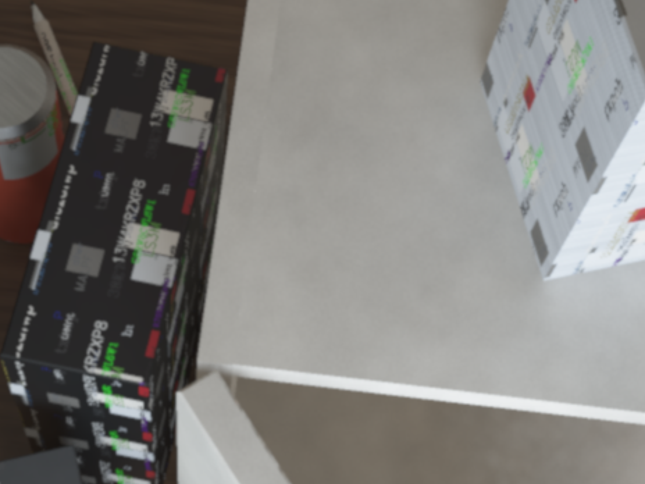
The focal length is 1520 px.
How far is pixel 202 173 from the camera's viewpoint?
65.3 cm

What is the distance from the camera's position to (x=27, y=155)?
2.493 feet

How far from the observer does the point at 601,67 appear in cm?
39.9

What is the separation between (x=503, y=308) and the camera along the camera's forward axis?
0.479 meters

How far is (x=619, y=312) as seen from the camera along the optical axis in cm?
48.2

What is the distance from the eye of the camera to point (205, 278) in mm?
797

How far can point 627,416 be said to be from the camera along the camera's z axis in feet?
1.554

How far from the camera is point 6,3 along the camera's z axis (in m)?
0.918
